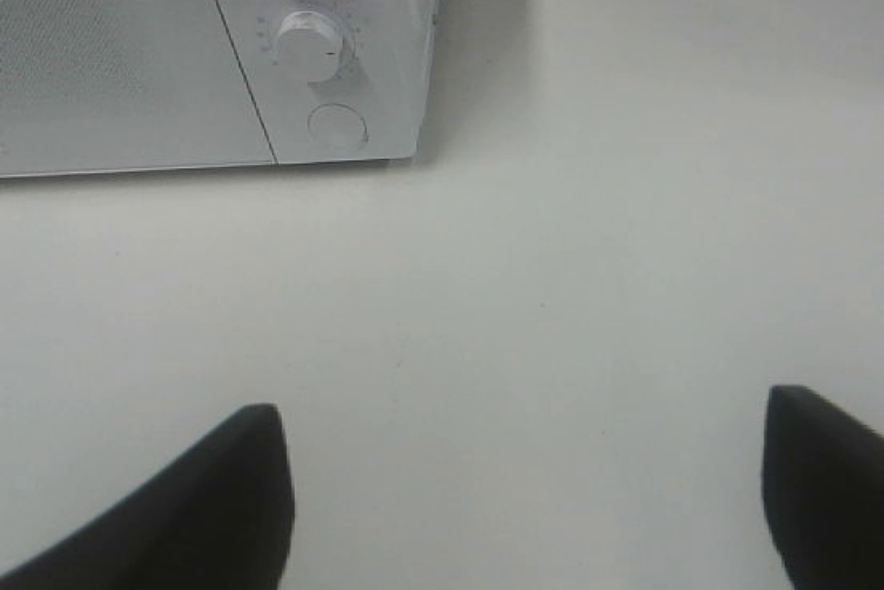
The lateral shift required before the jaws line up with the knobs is 11cm to the left.
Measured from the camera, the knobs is 44cm away.
